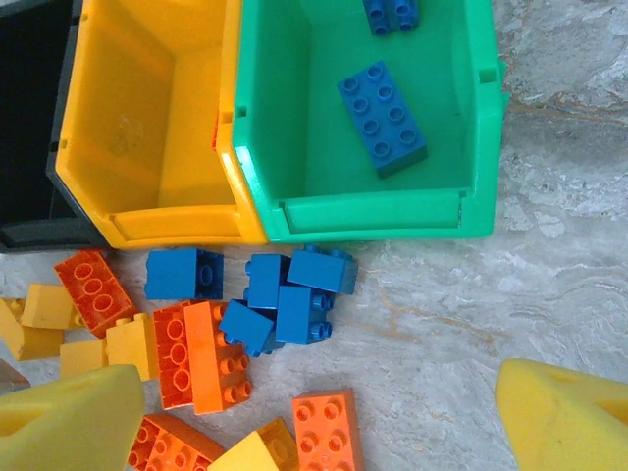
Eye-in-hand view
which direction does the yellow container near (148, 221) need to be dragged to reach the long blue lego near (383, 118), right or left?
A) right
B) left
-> A
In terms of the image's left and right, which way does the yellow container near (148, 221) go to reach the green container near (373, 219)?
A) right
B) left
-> A
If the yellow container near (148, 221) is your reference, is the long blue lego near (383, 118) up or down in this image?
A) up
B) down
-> A
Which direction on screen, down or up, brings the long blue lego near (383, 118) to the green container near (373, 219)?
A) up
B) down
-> B
